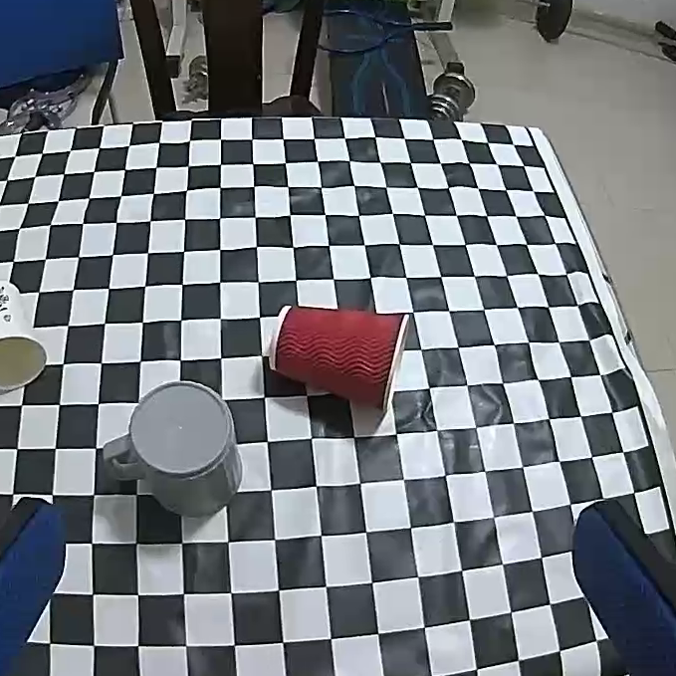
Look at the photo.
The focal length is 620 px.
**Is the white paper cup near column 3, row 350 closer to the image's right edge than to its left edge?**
no

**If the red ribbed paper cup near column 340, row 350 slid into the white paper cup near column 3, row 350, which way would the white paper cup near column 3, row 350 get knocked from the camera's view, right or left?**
left

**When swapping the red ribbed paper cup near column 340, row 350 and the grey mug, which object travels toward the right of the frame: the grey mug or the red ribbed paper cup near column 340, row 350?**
the grey mug

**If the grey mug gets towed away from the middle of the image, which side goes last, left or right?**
right

